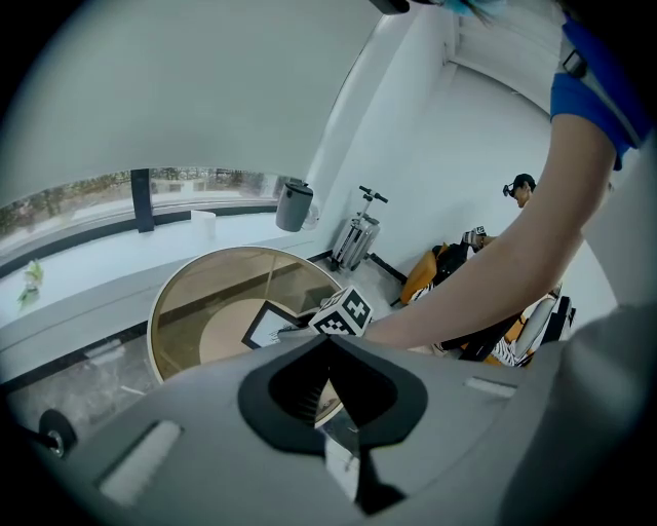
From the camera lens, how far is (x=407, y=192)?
5.045 feet

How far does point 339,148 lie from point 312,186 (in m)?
0.303

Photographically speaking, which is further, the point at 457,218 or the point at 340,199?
the point at 457,218

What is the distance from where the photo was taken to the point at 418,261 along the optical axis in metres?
1.687

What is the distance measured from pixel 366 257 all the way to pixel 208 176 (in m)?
1.772

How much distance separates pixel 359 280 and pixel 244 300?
1151 mm

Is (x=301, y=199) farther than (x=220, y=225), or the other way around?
(x=301, y=199)

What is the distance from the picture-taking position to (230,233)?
69.4 cm

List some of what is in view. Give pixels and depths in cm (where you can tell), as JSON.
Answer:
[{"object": "folded scooter", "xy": [354, 240], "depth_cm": 127.9}, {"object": "round glass table", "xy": [195, 298]}]

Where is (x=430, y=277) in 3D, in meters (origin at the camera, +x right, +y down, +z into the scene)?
(0.852, 0.161, 1.146)

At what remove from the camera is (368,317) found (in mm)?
254

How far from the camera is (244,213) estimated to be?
2.905 ft

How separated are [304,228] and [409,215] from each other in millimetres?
1243

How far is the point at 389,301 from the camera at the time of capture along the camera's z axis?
1.471m

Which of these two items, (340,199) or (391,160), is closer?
(340,199)

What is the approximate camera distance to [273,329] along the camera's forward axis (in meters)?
0.324

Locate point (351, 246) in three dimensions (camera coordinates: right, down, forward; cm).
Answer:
(20.3, -10.6, 130.2)

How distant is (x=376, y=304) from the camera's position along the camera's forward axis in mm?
1370
